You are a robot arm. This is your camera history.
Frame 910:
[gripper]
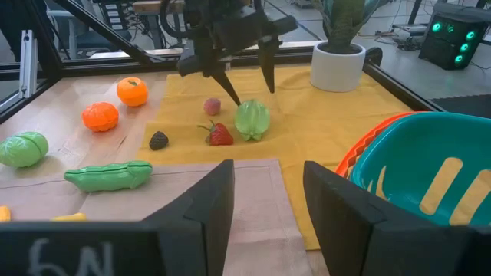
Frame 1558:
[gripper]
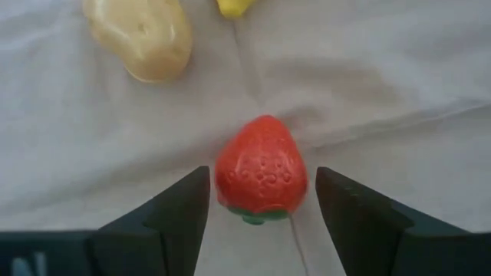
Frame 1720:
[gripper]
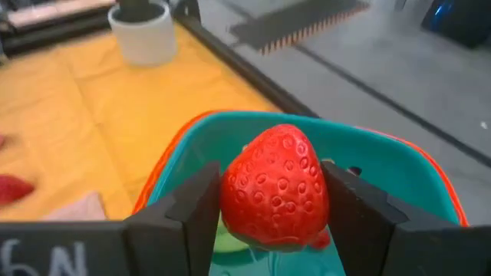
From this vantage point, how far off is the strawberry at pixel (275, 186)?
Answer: 0.088 m.
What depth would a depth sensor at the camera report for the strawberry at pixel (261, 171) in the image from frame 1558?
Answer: 0.106 m.
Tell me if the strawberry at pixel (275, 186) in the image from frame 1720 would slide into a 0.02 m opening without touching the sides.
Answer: No.
